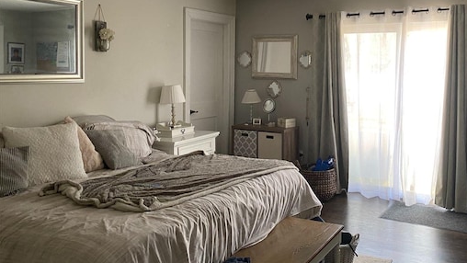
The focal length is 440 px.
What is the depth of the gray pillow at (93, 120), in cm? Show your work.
Edge pixels: (75, 122), (113, 118)
Real size: about 33.2 cm
Size in the image = sqrt((113 - 75)^2 + (122 - 118)^2) = 38 px
Depth = focal length * real size / size in the image = 440 * 33.2 / 38 = 384.4 cm
